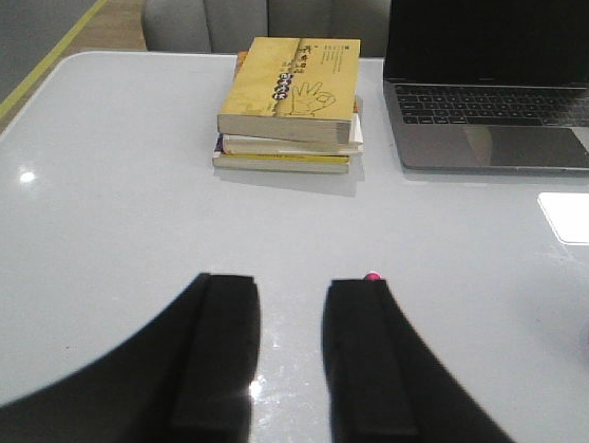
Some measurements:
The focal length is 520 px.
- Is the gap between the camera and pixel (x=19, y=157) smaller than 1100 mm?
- Yes.
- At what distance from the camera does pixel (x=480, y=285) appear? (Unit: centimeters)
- 46.4 cm.
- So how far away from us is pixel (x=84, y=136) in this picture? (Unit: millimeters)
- 626 mm.
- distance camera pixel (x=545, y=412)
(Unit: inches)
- 14.9 in.
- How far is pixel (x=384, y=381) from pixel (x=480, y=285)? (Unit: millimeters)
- 411 mm.
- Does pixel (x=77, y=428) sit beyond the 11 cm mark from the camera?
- No.
